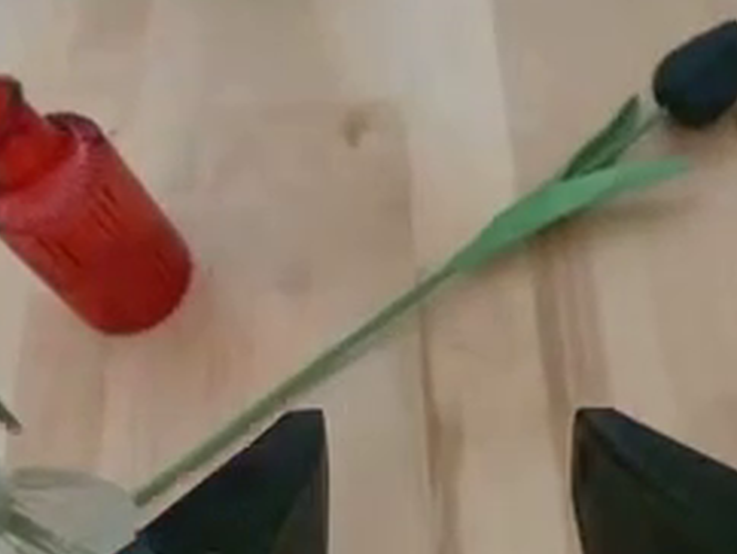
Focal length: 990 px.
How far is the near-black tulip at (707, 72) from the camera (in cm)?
40.1
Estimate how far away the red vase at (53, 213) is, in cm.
38.9
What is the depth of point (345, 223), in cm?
44.7
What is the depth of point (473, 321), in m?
0.405
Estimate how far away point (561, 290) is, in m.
0.402
